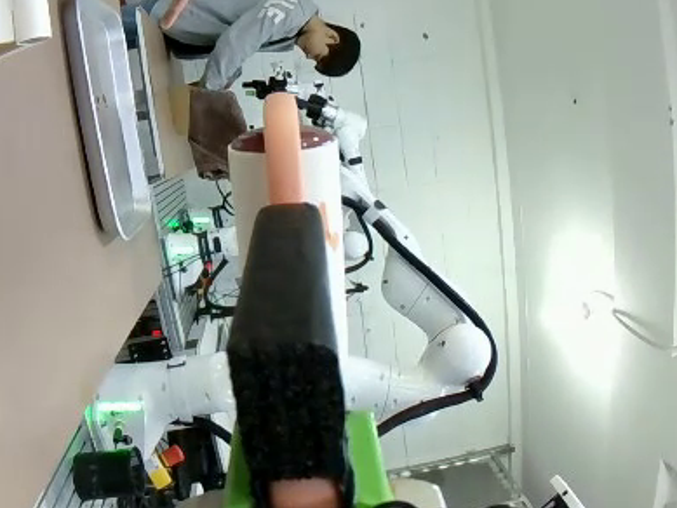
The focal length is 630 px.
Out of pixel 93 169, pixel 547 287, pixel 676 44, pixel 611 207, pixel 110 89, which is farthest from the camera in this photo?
pixel 547 287

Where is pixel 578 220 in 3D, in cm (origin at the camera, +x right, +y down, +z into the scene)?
(134.1, -20.1, 334.2)

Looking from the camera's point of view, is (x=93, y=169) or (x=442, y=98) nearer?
(x=93, y=169)

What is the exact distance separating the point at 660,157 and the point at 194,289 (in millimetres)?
2136

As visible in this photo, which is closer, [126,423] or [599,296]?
[126,423]

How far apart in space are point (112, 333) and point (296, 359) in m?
0.762

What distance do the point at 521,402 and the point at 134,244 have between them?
13.109 feet

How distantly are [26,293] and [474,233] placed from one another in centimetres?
390.2

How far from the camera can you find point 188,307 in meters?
2.610

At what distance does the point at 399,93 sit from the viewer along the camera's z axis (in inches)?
158.04

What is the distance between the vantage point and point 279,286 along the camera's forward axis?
0.111 m

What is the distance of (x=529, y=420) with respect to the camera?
4341 mm

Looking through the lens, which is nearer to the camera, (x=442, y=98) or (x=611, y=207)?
(x=611, y=207)

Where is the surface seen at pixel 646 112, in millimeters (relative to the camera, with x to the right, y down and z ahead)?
(1392, -654, 2573)

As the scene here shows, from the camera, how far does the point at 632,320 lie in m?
2.939

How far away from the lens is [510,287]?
4.349 m

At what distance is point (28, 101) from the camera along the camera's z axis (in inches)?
23.02

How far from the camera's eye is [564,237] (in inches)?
138.43

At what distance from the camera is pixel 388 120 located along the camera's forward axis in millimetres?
4046

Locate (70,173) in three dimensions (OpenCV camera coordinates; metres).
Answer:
(-0.321, -0.101, 0.706)

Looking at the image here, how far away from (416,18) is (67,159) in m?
3.626

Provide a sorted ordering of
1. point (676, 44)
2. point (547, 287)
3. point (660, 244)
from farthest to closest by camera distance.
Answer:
point (547, 287) → point (660, 244) → point (676, 44)

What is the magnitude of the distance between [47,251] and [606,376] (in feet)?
10.775
